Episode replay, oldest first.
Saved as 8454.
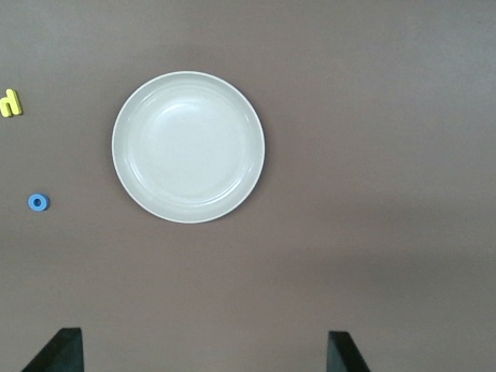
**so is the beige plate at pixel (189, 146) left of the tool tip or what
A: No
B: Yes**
B: Yes

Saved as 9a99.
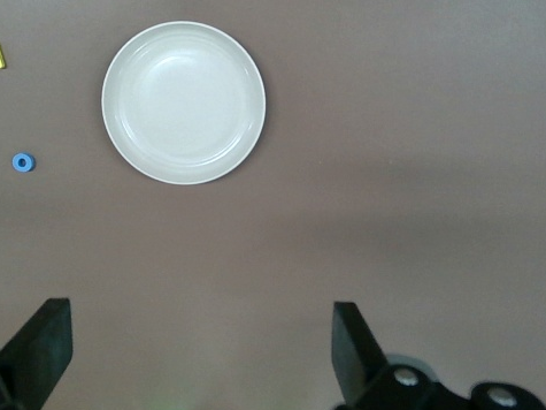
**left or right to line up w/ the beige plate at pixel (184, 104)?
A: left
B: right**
A: left

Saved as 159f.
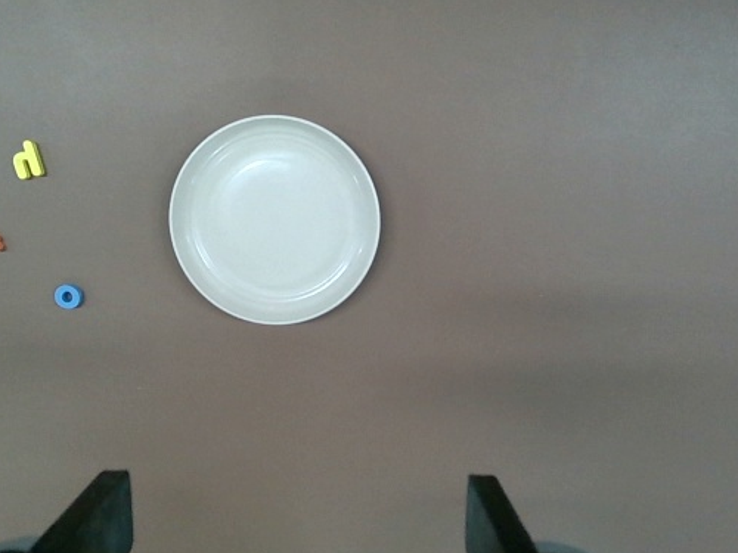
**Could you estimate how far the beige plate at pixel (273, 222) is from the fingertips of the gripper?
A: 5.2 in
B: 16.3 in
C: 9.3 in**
B: 16.3 in

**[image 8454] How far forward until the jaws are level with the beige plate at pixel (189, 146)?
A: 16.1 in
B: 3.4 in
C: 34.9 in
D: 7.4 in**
A: 16.1 in

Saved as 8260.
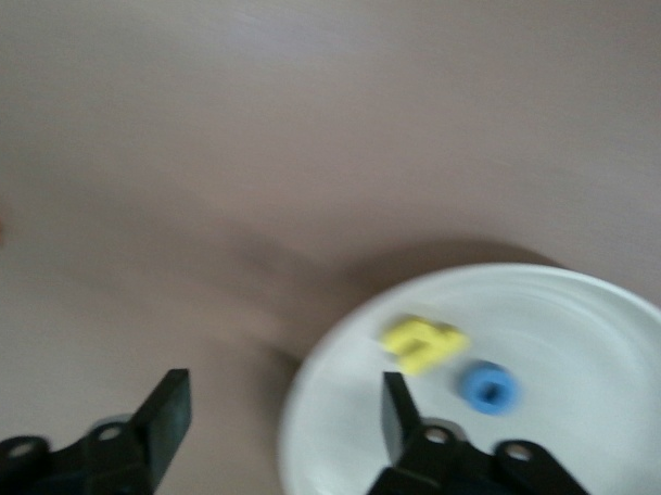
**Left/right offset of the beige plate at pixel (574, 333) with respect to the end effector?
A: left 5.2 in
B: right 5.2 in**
B: right 5.2 in

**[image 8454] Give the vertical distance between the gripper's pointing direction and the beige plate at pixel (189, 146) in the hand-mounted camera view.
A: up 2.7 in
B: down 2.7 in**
A: up 2.7 in

